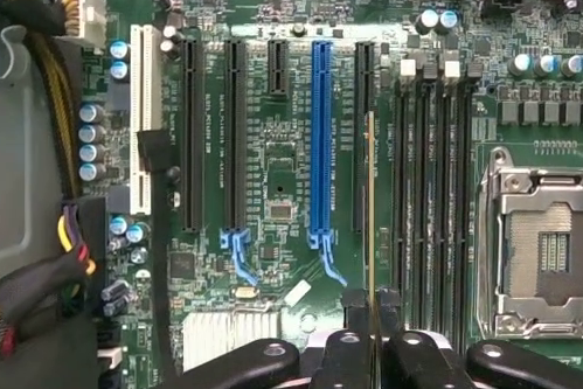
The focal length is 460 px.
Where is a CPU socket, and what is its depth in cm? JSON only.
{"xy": [554, 226], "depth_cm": 22.4}
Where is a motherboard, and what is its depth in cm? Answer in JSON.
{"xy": [448, 95], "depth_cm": 21.9}
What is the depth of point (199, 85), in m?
0.217
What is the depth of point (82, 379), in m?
0.186
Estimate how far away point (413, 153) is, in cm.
22.3
